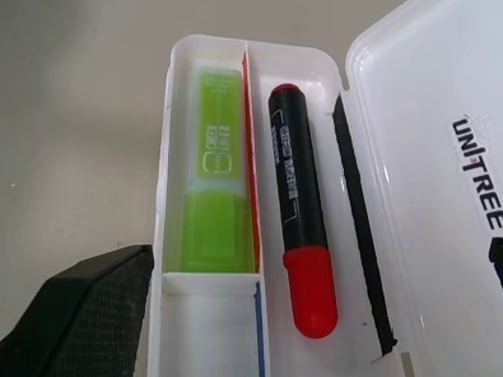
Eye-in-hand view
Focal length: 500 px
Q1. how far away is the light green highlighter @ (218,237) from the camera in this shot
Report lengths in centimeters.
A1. It's roughly 20.0 cm from the lens.

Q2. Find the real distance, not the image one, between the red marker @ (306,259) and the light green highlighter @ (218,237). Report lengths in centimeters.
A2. Close to 3.6 cm.

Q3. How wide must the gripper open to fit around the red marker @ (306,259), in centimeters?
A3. It's about 1.7 cm across.

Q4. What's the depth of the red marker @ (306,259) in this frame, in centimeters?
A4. Approximately 20.0 cm.

